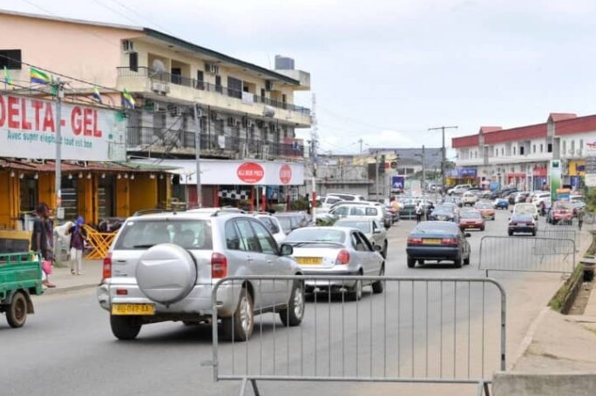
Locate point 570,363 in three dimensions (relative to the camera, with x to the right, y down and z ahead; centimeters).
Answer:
(325, 198, 1147)

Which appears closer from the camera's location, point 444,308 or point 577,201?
point 444,308

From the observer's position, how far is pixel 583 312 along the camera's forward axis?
21.4 metres

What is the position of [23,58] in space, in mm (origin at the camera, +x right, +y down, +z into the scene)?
(-15053, -7657, 52717)

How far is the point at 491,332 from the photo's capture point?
45.8 feet

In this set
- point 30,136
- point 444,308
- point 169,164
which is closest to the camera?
point 444,308

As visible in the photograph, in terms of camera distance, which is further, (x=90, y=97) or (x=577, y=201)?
(x=577, y=201)

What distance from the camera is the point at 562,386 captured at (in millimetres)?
8394

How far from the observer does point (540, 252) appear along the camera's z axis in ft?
89.4

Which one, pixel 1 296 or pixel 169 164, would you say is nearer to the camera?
pixel 1 296

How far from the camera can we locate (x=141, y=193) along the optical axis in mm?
45218

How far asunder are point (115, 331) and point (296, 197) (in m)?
62.0

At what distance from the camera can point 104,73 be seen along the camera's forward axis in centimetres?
5167

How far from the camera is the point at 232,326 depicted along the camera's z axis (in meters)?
11.5

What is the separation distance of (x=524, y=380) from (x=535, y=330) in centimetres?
622

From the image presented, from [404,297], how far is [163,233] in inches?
137

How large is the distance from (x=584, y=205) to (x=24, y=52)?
42.4 meters

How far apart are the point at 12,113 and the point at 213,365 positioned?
1013 inches

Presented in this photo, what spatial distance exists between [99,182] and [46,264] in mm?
20582

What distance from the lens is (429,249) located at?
2925cm

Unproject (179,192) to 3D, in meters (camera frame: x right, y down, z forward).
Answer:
(-6.69, -0.30, 54.35)

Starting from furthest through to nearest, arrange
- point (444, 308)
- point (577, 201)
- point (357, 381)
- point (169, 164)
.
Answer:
point (577, 201)
point (169, 164)
point (444, 308)
point (357, 381)

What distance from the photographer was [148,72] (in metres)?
52.3
